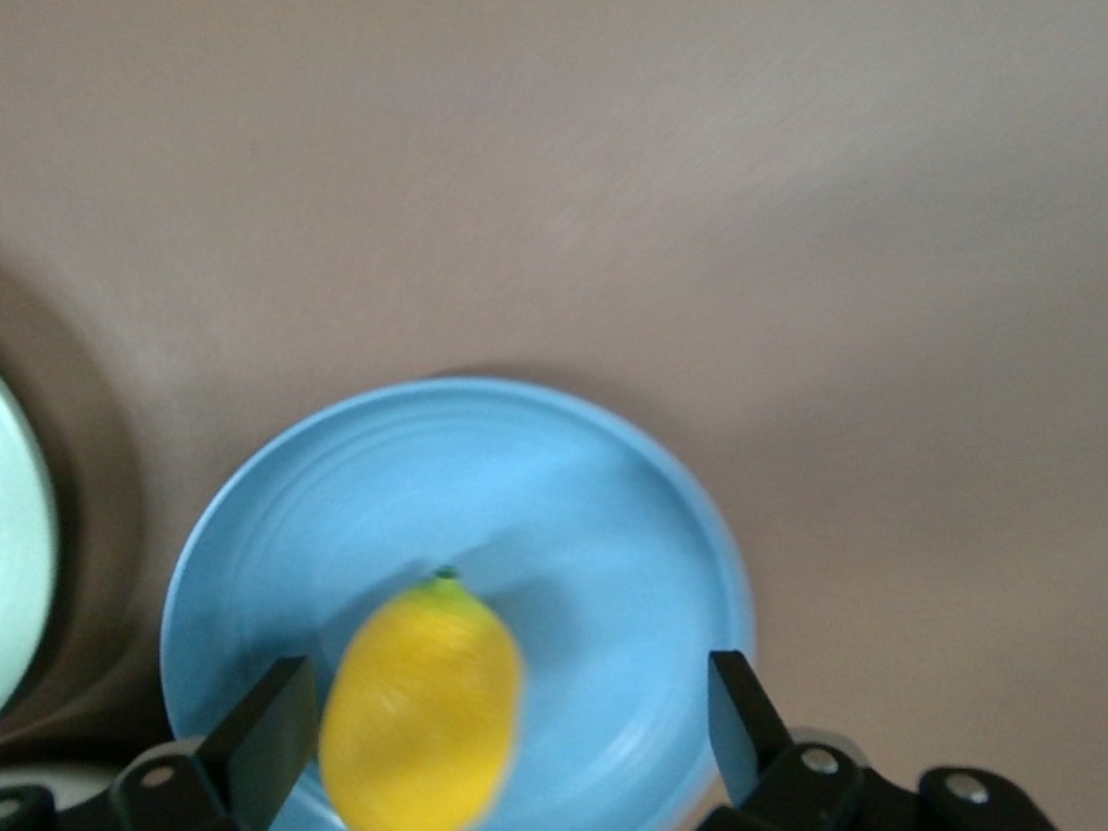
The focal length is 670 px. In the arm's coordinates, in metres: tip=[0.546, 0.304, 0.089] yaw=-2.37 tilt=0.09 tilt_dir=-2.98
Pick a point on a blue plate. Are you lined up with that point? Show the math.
Blue plate: at (570, 501)
Going straight down, the gripper lands at: (510, 552)
Offset right in the picture ≈ 0.022 m
Offset up in the picture ≈ 0.019 m
Picture right, in the arm's axes = (cos(yaw), sin(yaw)) = (cos(-2.37), sin(-2.37)) = (-0.717, -0.697)
Picture up, in the arm's axes = (-sin(yaw), cos(yaw)) = (0.697, -0.717)
Move = offset right × picture right + offset up × picture up = 0.022 × (-0.717, -0.697) + 0.019 × (0.697, -0.717) = (-0.003, -0.029) m
Target = tip + move = (0.546, 0.304) + (-0.003, -0.029) = (0.543, 0.275) m
Length of the move = √((-0.003)² + (-0.029)²) = 0.029 m
Lined up (within 0.02 m)? 0.029 ≥ 0.02, so no
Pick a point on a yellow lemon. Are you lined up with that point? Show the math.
Yellow lemon: at (421, 702)
Going straight down, the gripper lands at: (510, 552)
Offset right in the picture ≈ -0.026 m
Offset up in the picture ≈ -0.030 m
Picture right, in the arm's axes = (cos(yaw), sin(yaw)) = (cos(-2.37), sin(-2.37)) = (-0.717, -0.697)
Picture up, in the arm's axes = (-sin(yaw), cos(yaw)) = (0.697, -0.717)
Move = offset right × picture right + offset up × picture up = -0.026 × (-0.717, -0.697) + (-0.030) × (0.697, -0.717) = (-0.002, 0.040) m
Target = tip + move = (0.546, 0.304) + (-0.002, 0.040) = (0.544, 0.344) m
Length of the move = √((-0.002)² + 0.040²) = 0.040 m
Lined up (within 0.02 m)? 0.040 ≥ 0.02, so no
